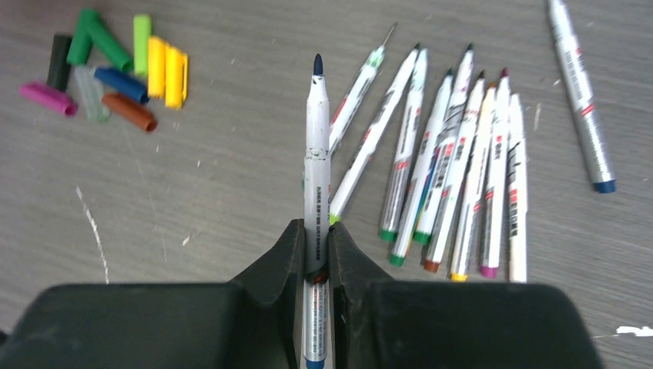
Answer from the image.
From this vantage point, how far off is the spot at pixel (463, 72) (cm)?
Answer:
21.4 cm.
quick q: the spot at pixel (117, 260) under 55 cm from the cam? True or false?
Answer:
True.
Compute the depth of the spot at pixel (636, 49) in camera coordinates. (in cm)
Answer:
20.7 cm.
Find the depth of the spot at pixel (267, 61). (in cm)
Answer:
23.7 cm.
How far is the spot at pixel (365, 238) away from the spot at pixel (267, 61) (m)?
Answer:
0.143 m.
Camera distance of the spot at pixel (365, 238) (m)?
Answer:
0.228 m.
